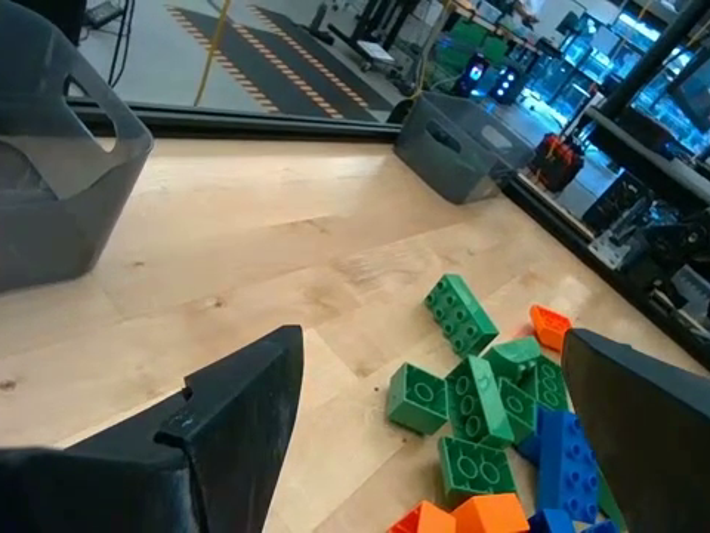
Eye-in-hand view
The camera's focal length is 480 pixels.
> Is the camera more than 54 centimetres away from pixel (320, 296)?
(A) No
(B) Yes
(A)
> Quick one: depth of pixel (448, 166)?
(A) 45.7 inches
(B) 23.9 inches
(B)
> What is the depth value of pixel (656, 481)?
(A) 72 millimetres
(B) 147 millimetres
(A)
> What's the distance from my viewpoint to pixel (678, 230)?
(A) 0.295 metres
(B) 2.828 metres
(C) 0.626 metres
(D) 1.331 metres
(C)
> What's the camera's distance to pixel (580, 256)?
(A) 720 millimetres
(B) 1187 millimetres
(A)
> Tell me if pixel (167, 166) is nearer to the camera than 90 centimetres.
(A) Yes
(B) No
(A)
